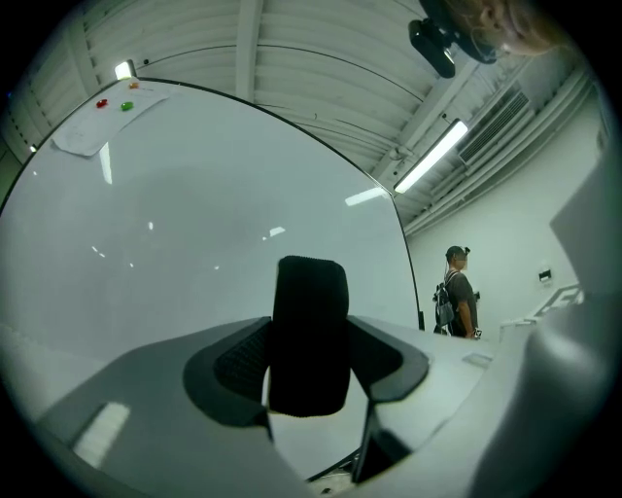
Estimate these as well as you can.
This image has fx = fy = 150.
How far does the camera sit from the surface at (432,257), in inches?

78.5 inches.

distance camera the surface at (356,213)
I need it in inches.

14.2 inches.

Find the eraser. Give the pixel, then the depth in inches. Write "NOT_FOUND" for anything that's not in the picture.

(309,335), 3.2 inches

